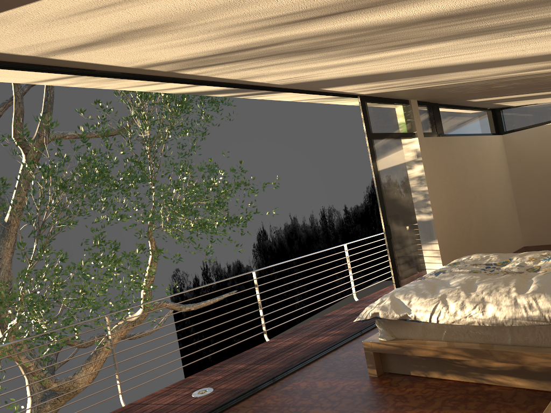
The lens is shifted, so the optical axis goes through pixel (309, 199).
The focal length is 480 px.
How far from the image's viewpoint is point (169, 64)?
3.12m

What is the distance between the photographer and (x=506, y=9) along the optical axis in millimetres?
2363

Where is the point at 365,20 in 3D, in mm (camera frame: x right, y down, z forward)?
(287, -901, 2390)

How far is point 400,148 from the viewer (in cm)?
582

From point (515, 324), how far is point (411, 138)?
3512 mm

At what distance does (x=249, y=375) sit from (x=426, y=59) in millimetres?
2970

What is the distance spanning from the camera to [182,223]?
293 inches

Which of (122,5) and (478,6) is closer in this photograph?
(122,5)

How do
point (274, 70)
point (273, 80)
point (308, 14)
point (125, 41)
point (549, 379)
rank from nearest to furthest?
point (308, 14) < point (125, 41) < point (549, 379) < point (274, 70) < point (273, 80)

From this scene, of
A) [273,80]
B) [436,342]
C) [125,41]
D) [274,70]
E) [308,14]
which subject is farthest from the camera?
[273,80]

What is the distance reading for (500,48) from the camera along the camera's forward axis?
3301 millimetres

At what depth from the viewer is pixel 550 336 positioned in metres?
2.79

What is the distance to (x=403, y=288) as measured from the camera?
3.63m

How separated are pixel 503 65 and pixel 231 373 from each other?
3.56m

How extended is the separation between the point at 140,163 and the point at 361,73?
556cm

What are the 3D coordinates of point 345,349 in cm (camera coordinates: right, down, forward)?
(33, 138, 438)

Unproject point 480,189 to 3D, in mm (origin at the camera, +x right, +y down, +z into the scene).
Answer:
(2639, -159, 7298)

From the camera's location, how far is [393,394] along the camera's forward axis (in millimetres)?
3196

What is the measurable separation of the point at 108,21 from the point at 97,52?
1.98 feet

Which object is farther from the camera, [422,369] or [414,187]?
[414,187]

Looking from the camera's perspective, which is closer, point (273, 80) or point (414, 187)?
point (273, 80)

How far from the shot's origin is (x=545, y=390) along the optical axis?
2.84m

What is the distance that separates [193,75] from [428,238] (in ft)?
12.0
